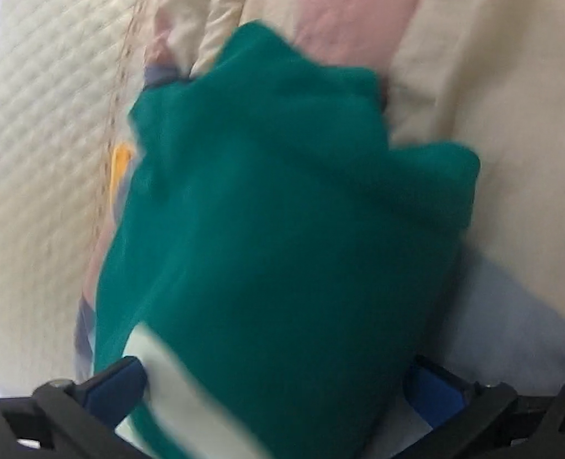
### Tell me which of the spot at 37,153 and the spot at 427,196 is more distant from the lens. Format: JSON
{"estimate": "spot at 37,153"}

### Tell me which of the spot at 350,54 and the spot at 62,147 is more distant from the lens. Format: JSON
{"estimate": "spot at 62,147"}

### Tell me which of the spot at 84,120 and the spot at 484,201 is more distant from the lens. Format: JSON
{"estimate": "spot at 84,120"}

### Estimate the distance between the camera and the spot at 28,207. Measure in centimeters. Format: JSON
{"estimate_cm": 88.6}

